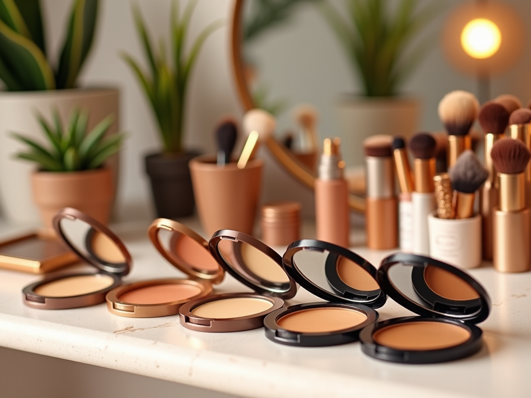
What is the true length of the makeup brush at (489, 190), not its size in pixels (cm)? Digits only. 12.1
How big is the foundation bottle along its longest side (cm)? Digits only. 8.8
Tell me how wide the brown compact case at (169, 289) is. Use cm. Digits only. 8.5
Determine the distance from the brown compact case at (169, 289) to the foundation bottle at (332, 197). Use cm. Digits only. 16.9
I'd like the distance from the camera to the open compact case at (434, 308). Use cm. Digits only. 74.8
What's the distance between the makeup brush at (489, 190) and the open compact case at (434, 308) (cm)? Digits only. 16.0
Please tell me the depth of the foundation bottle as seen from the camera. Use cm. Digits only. 93.5
